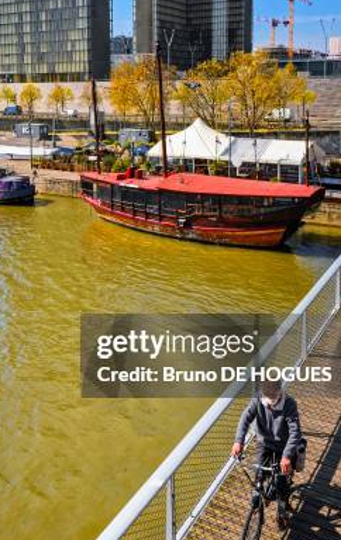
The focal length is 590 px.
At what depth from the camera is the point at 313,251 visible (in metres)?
31.1

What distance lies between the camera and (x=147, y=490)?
5.40m

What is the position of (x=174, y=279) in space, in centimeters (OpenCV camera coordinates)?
(15, 38, 2609)

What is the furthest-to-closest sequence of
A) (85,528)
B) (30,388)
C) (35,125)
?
(35,125)
(30,388)
(85,528)

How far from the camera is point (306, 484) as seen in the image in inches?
288

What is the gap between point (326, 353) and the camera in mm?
10522

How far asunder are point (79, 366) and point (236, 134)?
47099 mm

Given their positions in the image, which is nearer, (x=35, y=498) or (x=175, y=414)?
(x=35, y=498)

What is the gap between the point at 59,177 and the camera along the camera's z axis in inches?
1906

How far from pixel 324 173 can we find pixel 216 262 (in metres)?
15.4

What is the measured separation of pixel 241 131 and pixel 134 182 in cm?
3166

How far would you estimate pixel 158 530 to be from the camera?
9.96 m

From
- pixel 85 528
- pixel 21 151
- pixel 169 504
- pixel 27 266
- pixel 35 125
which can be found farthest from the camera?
pixel 35 125

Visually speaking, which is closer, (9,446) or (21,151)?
(9,446)

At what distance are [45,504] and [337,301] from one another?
6.93 m

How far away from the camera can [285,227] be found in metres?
29.8

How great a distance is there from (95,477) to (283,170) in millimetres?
31137

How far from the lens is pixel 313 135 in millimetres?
47911

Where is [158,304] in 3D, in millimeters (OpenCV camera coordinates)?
(-460, 1287, 22717)

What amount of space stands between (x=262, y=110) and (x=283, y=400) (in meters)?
54.7

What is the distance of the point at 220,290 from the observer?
968 inches

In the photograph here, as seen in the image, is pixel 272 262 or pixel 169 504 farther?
pixel 272 262

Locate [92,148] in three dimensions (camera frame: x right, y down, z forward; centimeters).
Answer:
(-798, -1244, 5924)
